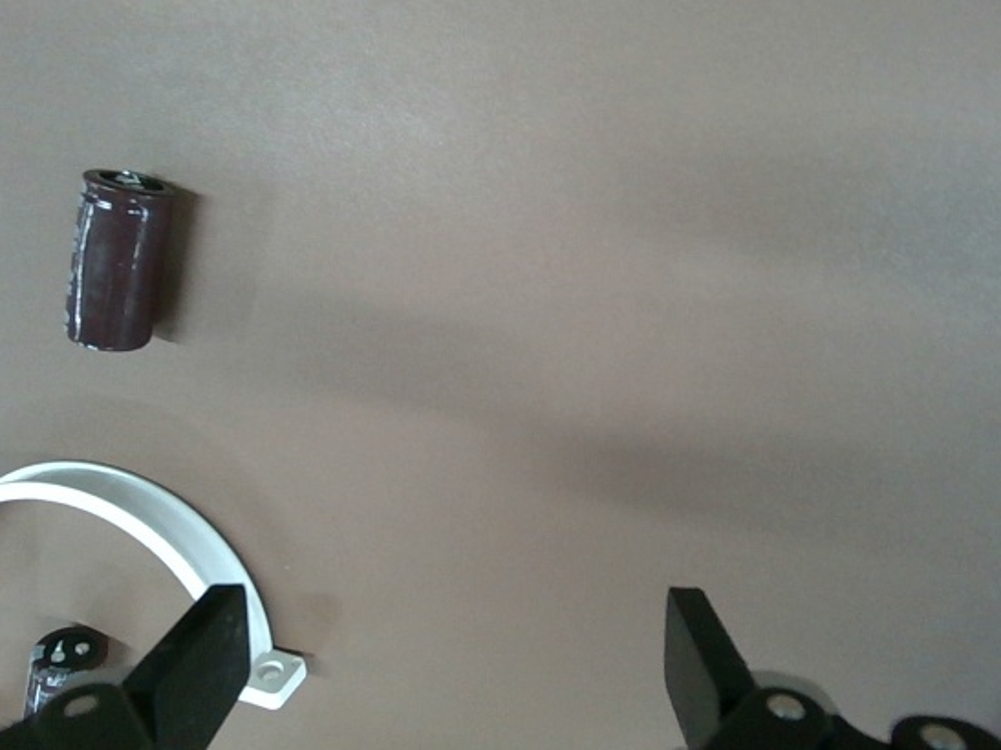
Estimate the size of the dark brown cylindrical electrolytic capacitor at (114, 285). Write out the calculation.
Real size ~ 6.6 cm
Opposite edges: (105, 350), (132, 173)
Apparent size = sqrt((132 - 105)**2 + (350 - 173)**2) = 179 px
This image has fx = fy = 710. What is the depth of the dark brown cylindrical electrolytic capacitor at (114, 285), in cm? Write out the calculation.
Distance = focal length * real size / apparent size = 710 * 6.6 / 179 = 26.2 cm
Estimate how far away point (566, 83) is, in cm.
23.3
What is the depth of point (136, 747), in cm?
9.0
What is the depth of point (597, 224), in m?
0.244
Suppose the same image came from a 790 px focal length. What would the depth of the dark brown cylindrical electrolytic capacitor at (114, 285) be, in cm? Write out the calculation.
Distance = focal length * real size / apparent size = 790 * 6.6 / 179 = 29.1 cm
